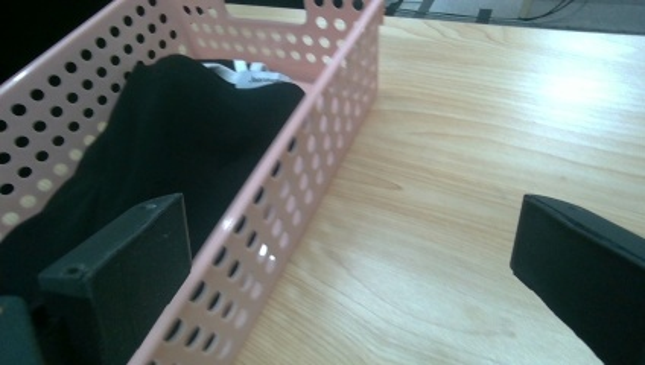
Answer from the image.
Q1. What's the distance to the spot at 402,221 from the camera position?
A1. Approx. 20.0 centimeters.

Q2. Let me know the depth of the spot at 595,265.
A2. Approx. 6.3 centimeters.

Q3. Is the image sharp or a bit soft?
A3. A bit soft and grainy

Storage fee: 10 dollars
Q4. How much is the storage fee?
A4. 10 dollars

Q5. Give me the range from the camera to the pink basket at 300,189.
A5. Approx. 18.5 centimeters.

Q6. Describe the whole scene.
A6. A pink plastic basket with round holes sits on a light wood-grain surface, with a dark piece of fabric inside it. The fabric has a white tag or label near the far end. Dark gripper fingers show at the lower left and right edges, and the right side of the surface is mostly clear.

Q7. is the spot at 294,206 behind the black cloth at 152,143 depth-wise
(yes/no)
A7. No.

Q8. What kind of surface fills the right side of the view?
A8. It is a light, wood-grain tabletop.

